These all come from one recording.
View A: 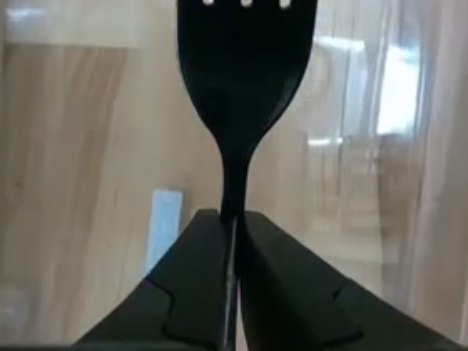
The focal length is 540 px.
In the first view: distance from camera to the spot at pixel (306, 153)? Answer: 6.6 inches.
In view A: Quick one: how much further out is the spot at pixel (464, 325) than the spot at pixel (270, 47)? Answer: 3.2 inches.
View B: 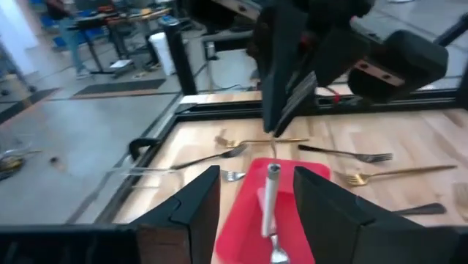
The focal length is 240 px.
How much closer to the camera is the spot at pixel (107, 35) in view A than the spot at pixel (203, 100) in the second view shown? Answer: 24.2 inches.
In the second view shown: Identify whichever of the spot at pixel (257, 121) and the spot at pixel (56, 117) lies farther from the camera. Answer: The spot at pixel (56, 117).
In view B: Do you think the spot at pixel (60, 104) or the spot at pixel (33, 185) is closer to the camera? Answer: The spot at pixel (33, 185).
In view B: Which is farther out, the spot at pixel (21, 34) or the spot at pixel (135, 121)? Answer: The spot at pixel (21, 34).
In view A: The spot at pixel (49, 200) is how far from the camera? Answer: 6.6 inches.
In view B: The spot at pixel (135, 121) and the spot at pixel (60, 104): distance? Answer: 64.5 inches.
